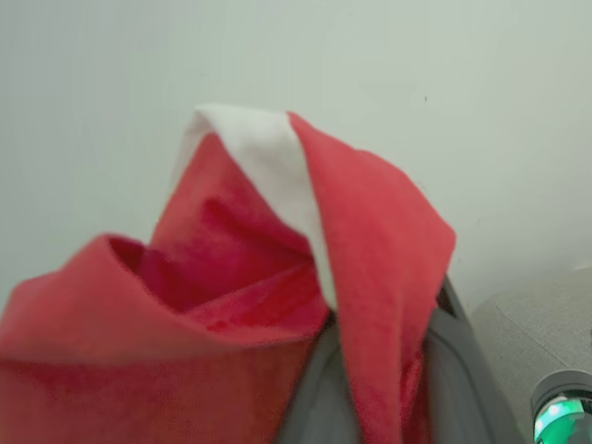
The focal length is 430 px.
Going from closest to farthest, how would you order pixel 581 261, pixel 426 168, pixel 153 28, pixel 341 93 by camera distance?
pixel 153 28 → pixel 341 93 → pixel 426 168 → pixel 581 261

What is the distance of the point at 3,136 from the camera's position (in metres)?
0.527

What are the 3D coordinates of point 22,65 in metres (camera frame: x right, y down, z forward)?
(-0.292, -0.170, 0.502)

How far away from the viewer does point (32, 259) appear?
597mm

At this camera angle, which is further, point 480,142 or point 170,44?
point 480,142

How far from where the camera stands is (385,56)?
613 mm

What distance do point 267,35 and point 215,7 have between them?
7.0cm

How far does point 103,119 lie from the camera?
549 mm

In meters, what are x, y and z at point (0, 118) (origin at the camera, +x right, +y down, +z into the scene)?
(-0.320, -0.114, 0.519)

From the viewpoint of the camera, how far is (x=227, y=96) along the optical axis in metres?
0.577

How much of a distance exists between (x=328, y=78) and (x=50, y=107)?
1.102 feet

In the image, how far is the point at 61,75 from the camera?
0.516 m

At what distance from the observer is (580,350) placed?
19.18 inches

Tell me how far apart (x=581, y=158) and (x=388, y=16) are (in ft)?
1.842

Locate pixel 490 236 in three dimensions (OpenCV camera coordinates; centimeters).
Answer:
(39.9, 3.3, 83.7)

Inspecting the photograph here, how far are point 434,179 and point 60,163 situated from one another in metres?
0.547

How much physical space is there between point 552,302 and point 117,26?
0.663 meters

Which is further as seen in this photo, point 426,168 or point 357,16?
point 426,168

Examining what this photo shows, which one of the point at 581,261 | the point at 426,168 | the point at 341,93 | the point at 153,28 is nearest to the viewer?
the point at 153,28

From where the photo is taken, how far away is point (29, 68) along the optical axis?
0.505 m

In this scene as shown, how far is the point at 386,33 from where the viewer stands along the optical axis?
1.959 ft

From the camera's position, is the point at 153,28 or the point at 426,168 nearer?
the point at 153,28

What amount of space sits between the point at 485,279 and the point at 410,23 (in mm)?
567
